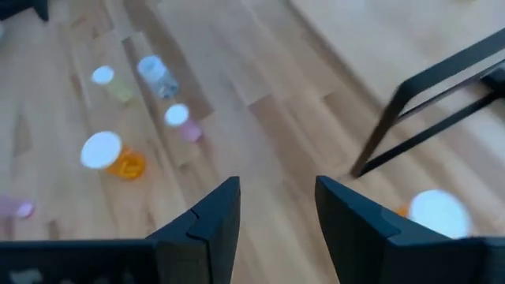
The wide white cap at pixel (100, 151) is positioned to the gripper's left.
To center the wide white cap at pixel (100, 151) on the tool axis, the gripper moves 7.5 inches to the left and 2.1 inches down.
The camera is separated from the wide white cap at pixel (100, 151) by 11.4 inches.
